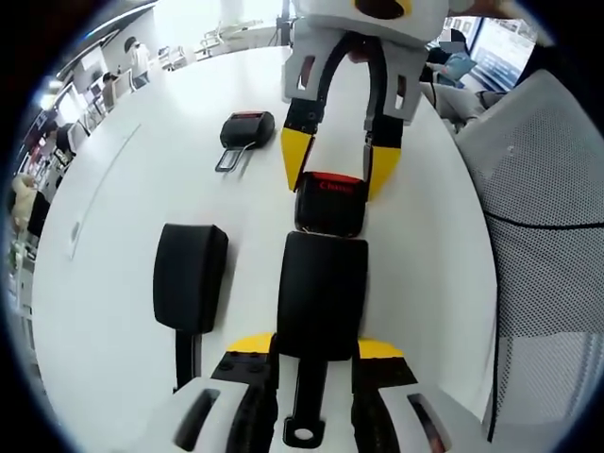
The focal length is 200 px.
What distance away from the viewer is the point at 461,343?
126 mm

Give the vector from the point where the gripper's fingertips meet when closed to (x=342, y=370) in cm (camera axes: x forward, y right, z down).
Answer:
(0.7, 1.8, 3.4)

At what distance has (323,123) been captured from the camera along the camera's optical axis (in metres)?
0.215

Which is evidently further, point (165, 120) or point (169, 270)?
point (165, 120)

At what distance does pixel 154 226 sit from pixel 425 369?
0.940ft

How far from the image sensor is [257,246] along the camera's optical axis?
0.156 metres

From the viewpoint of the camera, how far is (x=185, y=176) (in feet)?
0.602

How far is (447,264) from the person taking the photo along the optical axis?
0.503ft

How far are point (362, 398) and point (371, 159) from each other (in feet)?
0.446

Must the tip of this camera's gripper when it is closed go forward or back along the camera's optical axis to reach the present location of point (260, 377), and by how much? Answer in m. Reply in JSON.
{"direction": "back", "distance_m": 0.051}

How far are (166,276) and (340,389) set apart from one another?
0.150 m

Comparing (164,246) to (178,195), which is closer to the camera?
(164,246)

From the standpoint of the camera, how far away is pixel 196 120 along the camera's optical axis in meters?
0.226

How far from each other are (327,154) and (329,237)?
0.119 meters

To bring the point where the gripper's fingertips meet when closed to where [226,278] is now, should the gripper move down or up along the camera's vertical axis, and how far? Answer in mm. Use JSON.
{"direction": "up", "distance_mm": 30}

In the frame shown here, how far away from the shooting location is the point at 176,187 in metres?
0.178

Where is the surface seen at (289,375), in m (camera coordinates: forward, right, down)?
(0.119, -0.016, 0.095)

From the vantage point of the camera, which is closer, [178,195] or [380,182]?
[380,182]

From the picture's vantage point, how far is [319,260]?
0.111 meters

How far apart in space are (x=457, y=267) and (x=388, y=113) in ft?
0.484

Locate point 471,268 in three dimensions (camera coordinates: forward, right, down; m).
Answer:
(0.152, 0.159, 0.026)

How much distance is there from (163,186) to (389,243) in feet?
0.811

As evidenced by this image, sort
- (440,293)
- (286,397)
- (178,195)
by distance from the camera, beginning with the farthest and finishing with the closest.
(178,195)
(440,293)
(286,397)

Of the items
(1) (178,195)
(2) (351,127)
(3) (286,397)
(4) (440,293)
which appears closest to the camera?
(3) (286,397)

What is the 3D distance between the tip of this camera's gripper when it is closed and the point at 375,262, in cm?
7.3

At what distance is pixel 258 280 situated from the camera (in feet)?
0.478

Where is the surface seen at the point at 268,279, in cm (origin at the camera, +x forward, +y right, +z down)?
(14.6, -3.3, 2.8)
